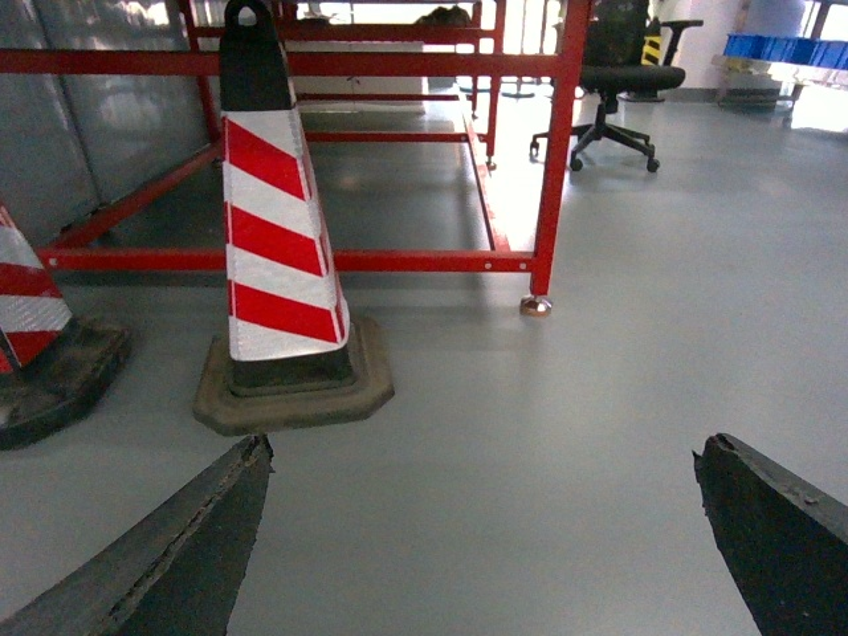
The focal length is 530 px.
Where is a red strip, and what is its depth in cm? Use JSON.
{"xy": [252, 153], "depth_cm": 81.6}
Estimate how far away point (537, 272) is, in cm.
126.3
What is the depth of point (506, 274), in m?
1.515
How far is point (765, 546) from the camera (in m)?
0.080
